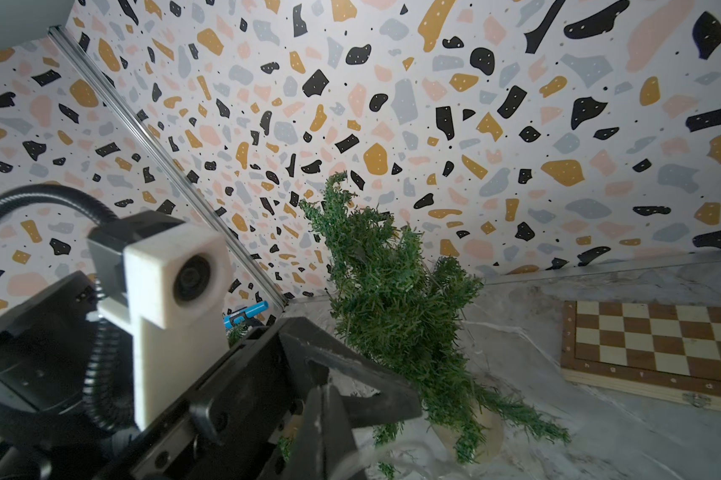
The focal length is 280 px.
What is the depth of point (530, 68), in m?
0.419
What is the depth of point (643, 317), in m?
0.400
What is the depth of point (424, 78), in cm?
48.2
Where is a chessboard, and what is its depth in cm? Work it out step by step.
Location: (655, 351)
Opposite edges: (647, 395), (652, 304)
Size in the image = sqrt((652 - 647)^2 + (395 - 304)^2) = 91 px
True size: about 12.2 cm
Distance = focal length * true size / size in the image = 280 * 12.2 / 91 = 37.5 cm
